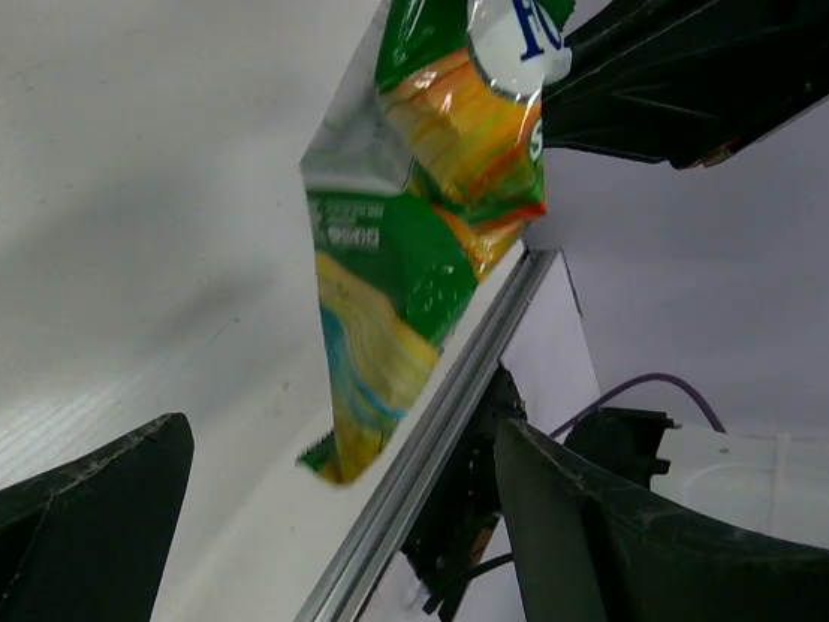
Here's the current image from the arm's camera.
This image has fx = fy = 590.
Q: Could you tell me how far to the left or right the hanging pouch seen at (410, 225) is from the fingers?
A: Right 1.7 cm.
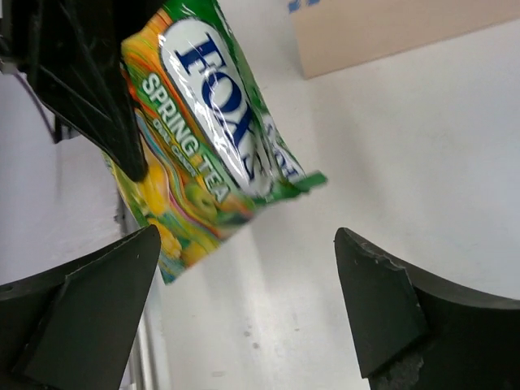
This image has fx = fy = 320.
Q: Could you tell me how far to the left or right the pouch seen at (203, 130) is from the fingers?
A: Left 2.2 cm.
